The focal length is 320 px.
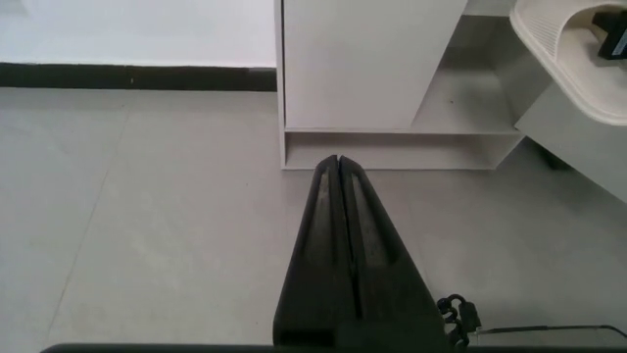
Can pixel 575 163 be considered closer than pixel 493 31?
Yes

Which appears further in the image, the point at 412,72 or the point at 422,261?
the point at 422,261

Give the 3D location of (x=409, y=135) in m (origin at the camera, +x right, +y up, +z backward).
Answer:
(0.248, 0.114, -0.804)

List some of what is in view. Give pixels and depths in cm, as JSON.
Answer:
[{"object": "floor", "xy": [147, 196], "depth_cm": 72.2}]

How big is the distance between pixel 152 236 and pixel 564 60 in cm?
75.9

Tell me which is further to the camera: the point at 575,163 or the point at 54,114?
the point at 54,114

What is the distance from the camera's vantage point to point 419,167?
79.5cm

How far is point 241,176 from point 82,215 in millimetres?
353

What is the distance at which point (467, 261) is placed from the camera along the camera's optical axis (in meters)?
0.700

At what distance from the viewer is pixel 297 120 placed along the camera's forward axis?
63.6cm

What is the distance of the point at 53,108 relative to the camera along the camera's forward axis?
0.814 meters

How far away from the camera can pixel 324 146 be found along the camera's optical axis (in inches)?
30.36

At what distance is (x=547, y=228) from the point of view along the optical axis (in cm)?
75.2

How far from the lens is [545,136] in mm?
651

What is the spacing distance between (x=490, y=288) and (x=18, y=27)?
1209 mm

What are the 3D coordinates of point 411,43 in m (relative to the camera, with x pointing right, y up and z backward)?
(0.163, 0.221, -0.508)

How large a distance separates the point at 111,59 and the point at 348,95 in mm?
633

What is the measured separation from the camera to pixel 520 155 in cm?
84.8
